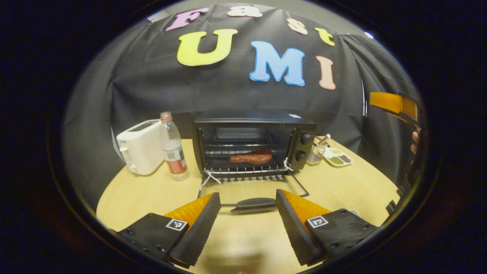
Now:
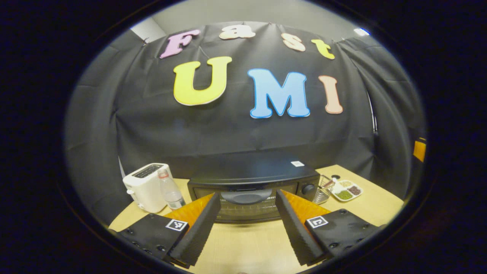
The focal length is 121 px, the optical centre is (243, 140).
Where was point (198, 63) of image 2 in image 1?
[204, 33]
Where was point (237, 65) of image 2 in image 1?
[242, 37]
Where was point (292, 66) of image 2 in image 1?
[293, 44]
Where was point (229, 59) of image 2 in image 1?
[235, 31]
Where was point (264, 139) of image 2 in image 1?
[261, 101]
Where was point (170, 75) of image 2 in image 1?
[174, 42]
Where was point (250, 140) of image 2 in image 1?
[247, 101]
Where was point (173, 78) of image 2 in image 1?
[177, 44]
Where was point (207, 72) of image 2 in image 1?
[212, 40]
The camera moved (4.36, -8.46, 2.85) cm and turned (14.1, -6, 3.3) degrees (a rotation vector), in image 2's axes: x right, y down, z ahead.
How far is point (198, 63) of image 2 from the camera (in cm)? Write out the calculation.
In image 1: (204, 33)
Lens distortion: too large to triangulate
Depth ≈ 54.5 cm
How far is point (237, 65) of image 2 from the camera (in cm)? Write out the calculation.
In image 1: (242, 37)
Lens distortion: too large to triangulate
Depth ≈ 57.9 cm
